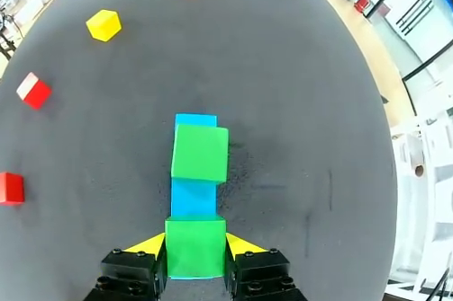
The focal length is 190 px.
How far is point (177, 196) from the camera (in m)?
0.125
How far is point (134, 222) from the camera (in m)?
0.146
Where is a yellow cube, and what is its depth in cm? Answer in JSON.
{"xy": [103, 25], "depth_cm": 15.6}
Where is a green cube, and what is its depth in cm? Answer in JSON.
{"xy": [201, 146], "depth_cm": 10.1}
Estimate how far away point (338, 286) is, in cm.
14.7
